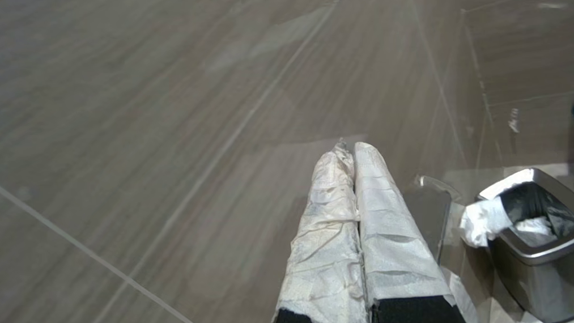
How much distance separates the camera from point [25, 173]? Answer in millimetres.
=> About 179 mm.
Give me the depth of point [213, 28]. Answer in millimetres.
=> It's roughly 276 mm from the lens.
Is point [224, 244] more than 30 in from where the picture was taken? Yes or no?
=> no
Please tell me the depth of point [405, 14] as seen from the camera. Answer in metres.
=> Close to 0.599 m.
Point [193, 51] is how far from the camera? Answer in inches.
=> Roughly 10.3 in from the viewpoint.
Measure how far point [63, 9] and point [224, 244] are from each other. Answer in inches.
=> My estimate is 6.6 in.
